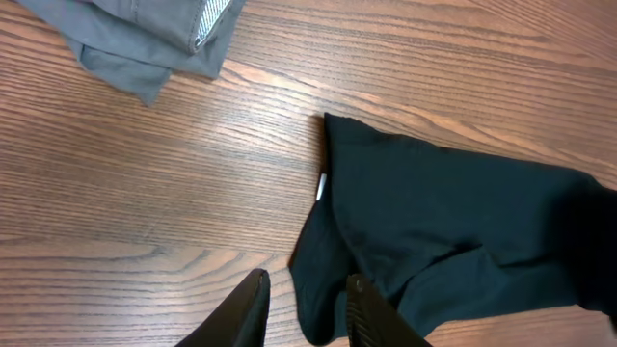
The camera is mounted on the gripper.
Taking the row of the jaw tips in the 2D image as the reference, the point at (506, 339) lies below it.
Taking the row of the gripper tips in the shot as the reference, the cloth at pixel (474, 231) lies above it.
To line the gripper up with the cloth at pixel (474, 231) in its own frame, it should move 0.188 metres to the right and 0.143 metres down.
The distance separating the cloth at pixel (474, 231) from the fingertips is 0.323 metres.
